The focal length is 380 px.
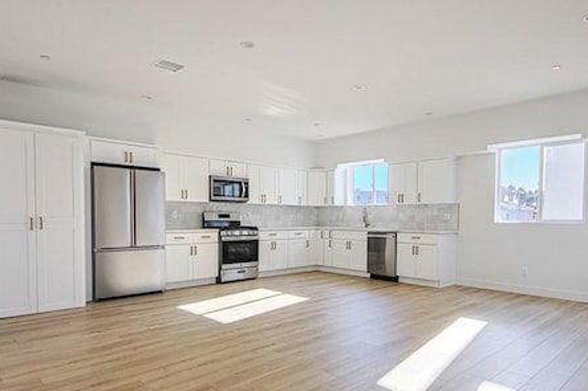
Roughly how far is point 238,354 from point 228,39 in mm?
2943

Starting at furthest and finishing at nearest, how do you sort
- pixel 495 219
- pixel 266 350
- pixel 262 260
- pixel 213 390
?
1. pixel 262 260
2. pixel 495 219
3. pixel 266 350
4. pixel 213 390

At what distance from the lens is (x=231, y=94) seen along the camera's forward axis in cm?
553

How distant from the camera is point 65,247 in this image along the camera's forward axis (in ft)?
16.2

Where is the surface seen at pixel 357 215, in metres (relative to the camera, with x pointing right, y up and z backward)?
(1.42, -0.46, -8.29)

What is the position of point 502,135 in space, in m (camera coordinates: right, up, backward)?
(3.25, 0.92, -5.79)

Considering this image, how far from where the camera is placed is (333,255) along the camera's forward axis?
7984mm

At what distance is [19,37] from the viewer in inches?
155

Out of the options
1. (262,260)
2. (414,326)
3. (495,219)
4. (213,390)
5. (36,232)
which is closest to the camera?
(213,390)

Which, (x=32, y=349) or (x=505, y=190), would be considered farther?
(x=505, y=190)

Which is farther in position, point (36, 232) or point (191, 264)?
point (191, 264)

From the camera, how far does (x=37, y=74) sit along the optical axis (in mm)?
4936

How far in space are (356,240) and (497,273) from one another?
8.63 ft

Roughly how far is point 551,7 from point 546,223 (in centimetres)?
355

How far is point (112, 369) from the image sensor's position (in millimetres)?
3008

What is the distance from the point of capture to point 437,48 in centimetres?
384

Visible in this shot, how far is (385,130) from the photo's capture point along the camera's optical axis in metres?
7.52

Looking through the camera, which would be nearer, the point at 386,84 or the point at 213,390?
the point at 213,390

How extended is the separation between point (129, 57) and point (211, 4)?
159 centimetres

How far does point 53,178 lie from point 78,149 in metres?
0.48

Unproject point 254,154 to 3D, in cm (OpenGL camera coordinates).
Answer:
(-78, 80, -777)

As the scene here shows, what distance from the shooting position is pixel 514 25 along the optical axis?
3.34m

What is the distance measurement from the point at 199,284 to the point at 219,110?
2967 mm
